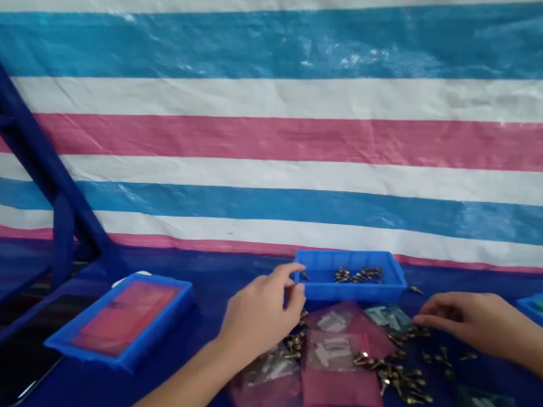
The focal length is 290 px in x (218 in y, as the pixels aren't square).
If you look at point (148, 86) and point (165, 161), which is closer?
point (148, 86)

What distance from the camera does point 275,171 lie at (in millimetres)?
466

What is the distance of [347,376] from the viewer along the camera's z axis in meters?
0.26

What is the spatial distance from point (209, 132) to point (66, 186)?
0.26m

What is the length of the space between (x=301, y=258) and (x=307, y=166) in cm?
18.6

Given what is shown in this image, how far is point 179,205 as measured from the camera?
50.0cm

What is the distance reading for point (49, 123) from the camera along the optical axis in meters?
0.46

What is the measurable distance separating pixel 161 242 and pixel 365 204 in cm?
38.3

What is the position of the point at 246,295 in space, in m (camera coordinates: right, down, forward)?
(-0.026, 0.128, 0.287)

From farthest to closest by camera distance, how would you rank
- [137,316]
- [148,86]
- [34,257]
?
1. [34,257]
2. [148,86]
3. [137,316]

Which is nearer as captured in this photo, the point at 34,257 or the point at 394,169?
the point at 394,169

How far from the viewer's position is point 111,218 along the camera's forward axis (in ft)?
1.76

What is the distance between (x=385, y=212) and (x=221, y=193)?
0.27 metres

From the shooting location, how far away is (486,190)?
0.41 metres

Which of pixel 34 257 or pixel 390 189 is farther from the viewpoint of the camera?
pixel 34 257

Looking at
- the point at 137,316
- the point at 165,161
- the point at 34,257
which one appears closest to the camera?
the point at 137,316

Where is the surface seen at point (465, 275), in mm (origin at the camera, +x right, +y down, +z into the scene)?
(330, 160, 459)

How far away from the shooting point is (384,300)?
369 millimetres

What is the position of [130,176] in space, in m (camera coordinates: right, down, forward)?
(-0.226, -0.053, 0.489)

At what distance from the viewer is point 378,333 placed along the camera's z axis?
315 millimetres

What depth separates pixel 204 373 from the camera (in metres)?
0.23

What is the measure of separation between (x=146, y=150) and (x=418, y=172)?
401 mm

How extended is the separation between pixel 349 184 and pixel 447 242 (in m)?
0.20
